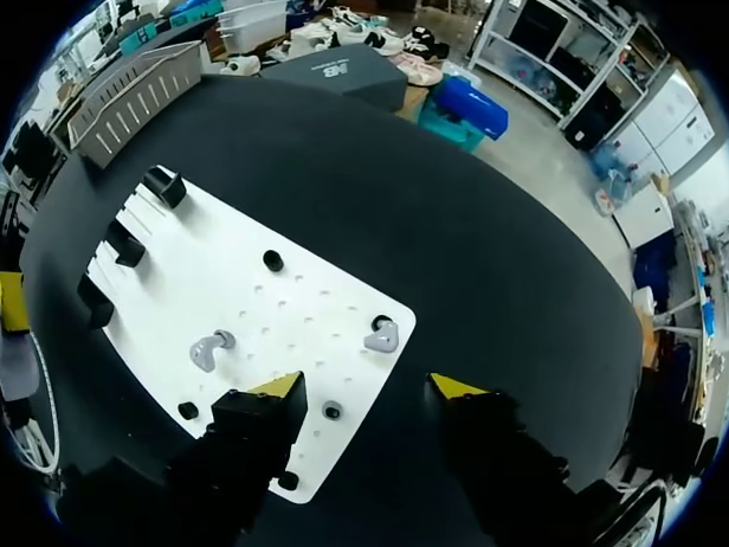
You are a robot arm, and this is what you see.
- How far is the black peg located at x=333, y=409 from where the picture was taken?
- Roughly 12.7 cm.
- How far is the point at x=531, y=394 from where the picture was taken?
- Roughly 15.4 cm.
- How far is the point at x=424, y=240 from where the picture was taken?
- Roughly 18.5 cm.
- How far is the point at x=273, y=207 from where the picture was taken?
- Roughly 18.1 cm.
